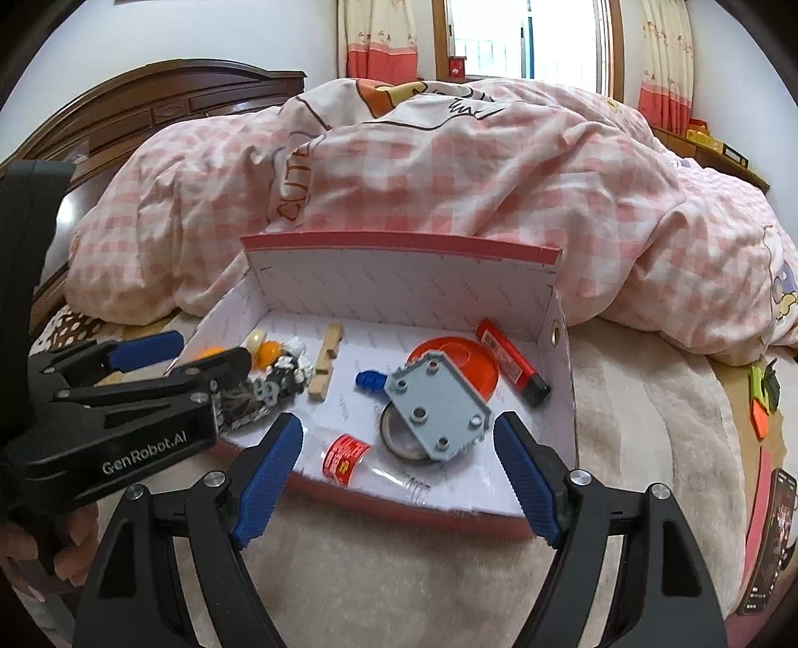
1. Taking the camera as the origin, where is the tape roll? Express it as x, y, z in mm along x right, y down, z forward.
[0, 63, 178]
